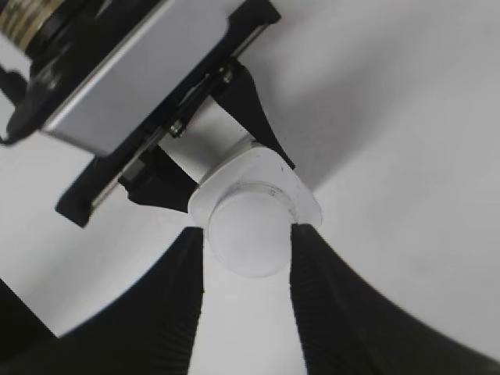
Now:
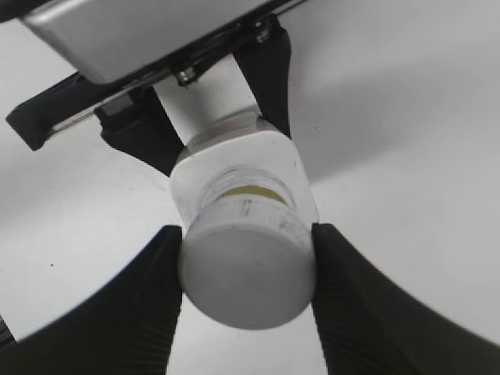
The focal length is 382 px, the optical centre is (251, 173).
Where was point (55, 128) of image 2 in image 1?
[93, 204]
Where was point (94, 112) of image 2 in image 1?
[118, 181]
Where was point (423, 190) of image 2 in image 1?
[420, 155]
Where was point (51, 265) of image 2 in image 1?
hidden
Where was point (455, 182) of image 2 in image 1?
[446, 139]
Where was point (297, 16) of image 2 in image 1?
[257, 51]
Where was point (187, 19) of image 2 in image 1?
[150, 93]
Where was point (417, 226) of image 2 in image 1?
[428, 189]
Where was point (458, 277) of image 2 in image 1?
[484, 223]
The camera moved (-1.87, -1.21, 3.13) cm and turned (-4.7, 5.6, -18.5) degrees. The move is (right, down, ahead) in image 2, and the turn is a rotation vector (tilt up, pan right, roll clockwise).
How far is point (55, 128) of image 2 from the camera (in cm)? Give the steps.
In image 1: (93, 204)
Lens distortion: small
Corrected for the turn = (93, 204) rotated by (4.7, -5.6, 18.5) degrees = (51, 113)
Parallax in y = 113 - 128 = -15 px
Pixels from centre = 113 - 173 = -60 px
Depth = (focal length * move down - pixels from centre * move ahead) / parallax = (382 * (-1.21) - (-60) * 3.13) / (-15) = (-462.22 - (-187.8)) / (-15) = -274.42 / (-15) = 18.3 cm
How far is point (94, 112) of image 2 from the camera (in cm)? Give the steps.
In image 1: (118, 181)
Lens distortion: small
Corrected for the turn = (118, 181) rotated by (4.7, -5.6, 18.5) degrees = (84, 99)
Parallax in y = 99 - 112 = -13 px
Pixels from centre = 99 - 173 = -74 px
Depth = (focal length * move down - pixels from centre * move ahead) / parallax = (382 * (-1.21) - (-74) * 3.13) / (-13) = (-462.22 - (-231.62)) / (-13) = -230.6 / (-13) = 17.7 cm
